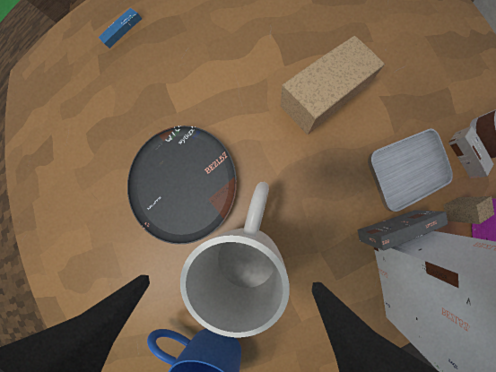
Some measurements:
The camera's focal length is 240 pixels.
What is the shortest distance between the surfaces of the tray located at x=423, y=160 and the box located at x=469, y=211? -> 23 mm
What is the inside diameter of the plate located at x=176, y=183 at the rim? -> 128 mm
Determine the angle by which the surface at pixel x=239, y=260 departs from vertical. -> 90 degrees
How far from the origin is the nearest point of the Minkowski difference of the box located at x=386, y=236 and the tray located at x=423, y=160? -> 7 mm
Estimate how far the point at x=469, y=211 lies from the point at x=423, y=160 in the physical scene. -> 83 mm
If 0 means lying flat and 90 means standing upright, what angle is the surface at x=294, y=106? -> 90 degrees
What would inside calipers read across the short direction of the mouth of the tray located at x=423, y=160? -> 67 mm
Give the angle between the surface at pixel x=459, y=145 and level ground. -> 90 degrees
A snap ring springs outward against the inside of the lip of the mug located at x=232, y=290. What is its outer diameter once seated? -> 69 mm
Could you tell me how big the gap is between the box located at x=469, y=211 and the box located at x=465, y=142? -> 38 mm
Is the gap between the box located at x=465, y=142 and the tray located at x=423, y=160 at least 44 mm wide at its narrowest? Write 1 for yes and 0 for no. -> 0
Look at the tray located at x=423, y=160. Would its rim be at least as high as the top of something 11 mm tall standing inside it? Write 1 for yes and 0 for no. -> 0
